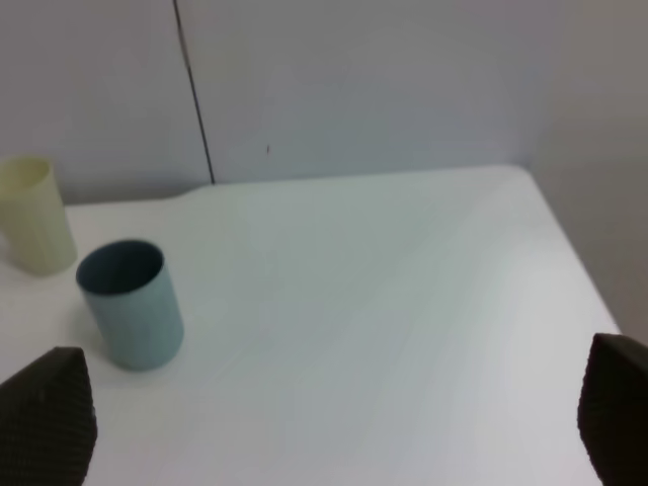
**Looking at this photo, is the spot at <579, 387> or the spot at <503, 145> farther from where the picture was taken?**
the spot at <503, 145>

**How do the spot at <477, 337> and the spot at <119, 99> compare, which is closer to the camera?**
the spot at <477, 337>

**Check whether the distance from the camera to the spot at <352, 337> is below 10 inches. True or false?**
false

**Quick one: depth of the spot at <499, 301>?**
23 inches

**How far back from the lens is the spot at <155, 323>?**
20 inches

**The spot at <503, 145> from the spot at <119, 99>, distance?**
17 inches

